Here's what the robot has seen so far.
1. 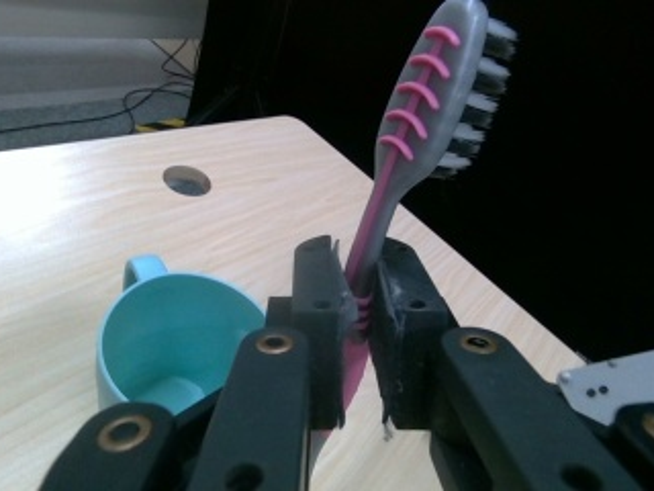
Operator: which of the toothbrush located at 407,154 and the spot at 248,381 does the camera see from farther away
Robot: toothbrush located at 407,154
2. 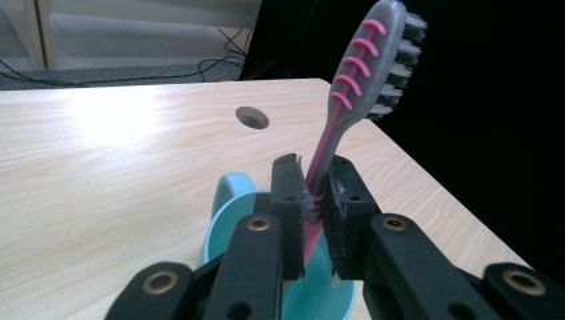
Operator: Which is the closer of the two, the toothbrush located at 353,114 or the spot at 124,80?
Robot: toothbrush located at 353,114
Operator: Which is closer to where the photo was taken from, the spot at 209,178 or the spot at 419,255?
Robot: spot at 419,255
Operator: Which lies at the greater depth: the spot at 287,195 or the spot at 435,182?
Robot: spot at 435,182
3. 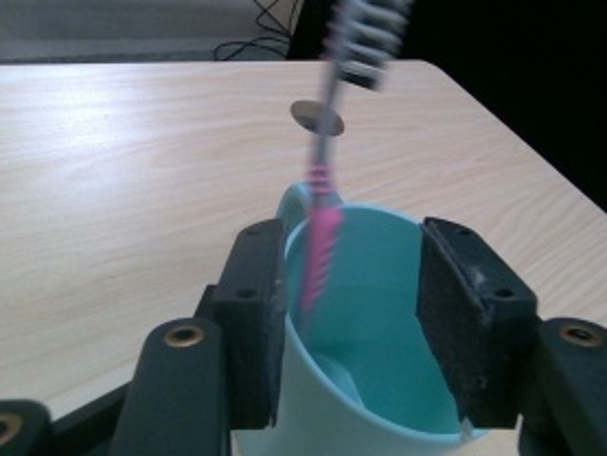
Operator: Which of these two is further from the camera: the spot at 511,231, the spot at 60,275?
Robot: spot at 511,231
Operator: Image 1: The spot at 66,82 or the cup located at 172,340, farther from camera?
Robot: spot at 66,82
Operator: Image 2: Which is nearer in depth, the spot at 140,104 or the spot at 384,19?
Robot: spot at 384,19
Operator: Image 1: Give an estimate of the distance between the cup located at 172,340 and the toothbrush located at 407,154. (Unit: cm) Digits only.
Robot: 22.3
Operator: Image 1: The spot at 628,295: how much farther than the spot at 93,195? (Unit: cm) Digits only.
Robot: 57.1
